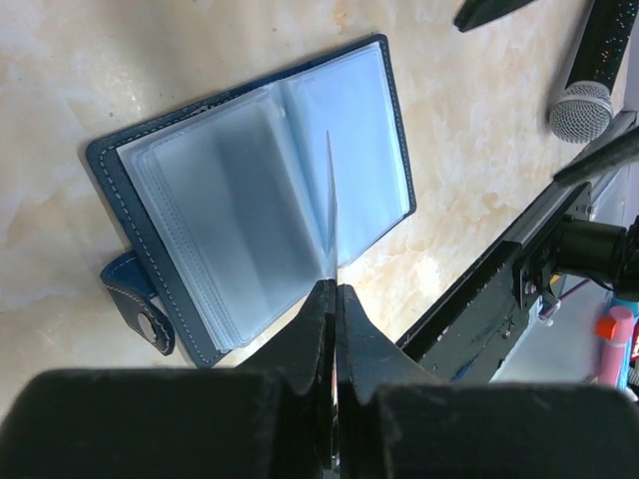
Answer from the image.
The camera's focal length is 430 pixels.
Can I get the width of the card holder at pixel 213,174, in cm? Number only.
10.0

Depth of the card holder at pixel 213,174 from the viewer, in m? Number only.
0.161

